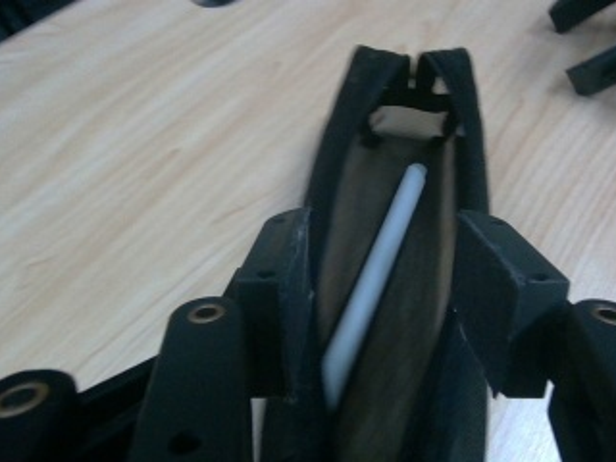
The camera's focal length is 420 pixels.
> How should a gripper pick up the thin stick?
Gently, gripping across its narrow width.
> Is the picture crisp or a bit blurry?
A bit blurry and grainy.
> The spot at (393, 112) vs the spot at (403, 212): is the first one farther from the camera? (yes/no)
Yes
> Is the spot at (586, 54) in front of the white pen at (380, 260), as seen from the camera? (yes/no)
No
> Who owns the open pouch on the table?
Can't tell from a photo.
